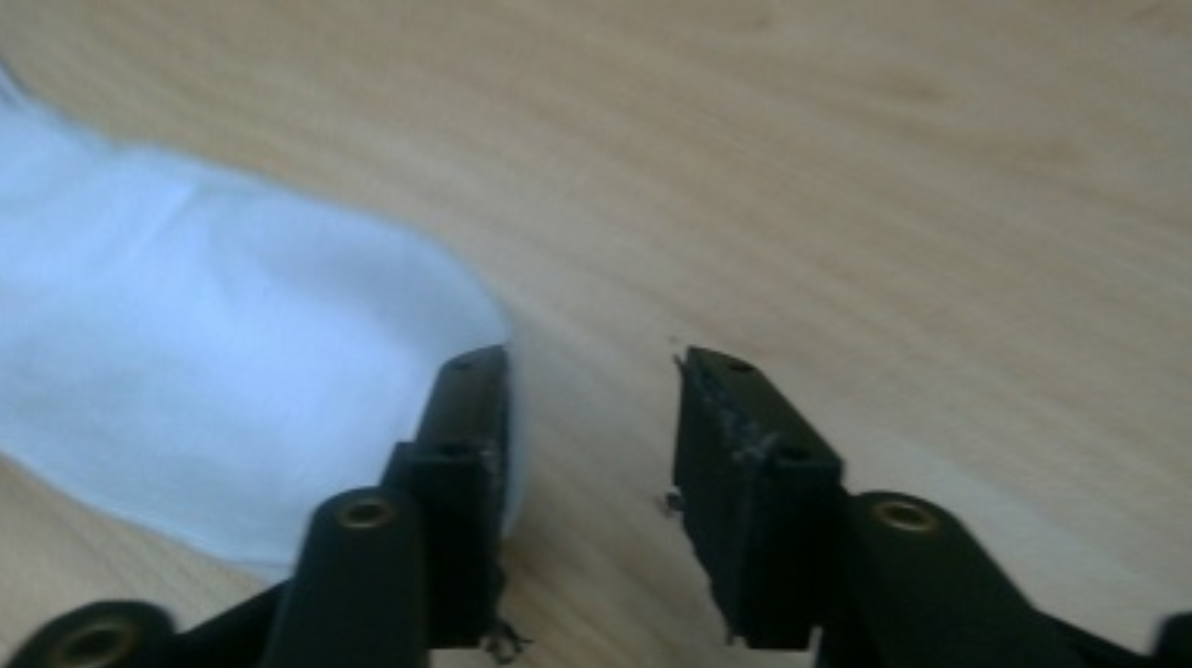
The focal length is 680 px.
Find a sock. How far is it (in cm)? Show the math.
Position in the image: (164, 327)
Endpoints: (36, 470), (194, 157)
Size in pixels = √((194 - 36)² + (470 - 157)²) = 351 px
True size ≈ 8.6 cm
Distance = focal length × true size / size in pixels = 680 × 8.6 / 351 = 16.7 cm
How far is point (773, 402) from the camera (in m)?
0.085
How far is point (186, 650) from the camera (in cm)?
6.1
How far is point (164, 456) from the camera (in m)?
0.145
